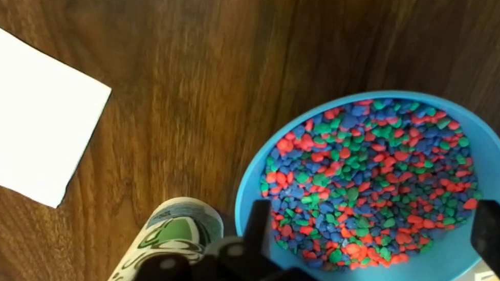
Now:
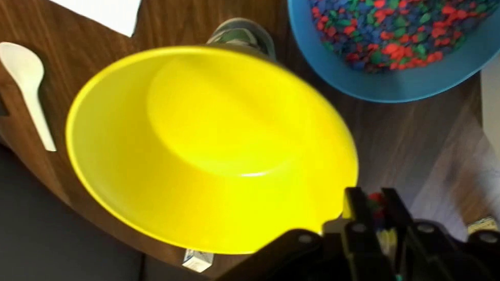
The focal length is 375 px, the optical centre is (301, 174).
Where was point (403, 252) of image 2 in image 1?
on the gripper
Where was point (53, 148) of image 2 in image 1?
out of view
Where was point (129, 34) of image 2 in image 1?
[54, 205]
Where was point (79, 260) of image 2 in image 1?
out of view
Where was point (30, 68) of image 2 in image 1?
out of view
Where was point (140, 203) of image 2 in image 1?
out of view
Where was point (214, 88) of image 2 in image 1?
out of view
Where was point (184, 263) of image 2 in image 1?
out of view
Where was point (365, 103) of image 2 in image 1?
hidden
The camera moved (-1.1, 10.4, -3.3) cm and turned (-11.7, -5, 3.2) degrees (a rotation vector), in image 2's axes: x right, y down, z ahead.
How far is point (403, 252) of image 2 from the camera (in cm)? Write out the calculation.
In image 1: it moves with the camera, so can't triangulate
Estimated depth ≈ 13.5 cm
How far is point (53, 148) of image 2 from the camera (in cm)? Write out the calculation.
In image 1: out of view, so can't triangulate
Estimated depth ≈ 45.3 cm
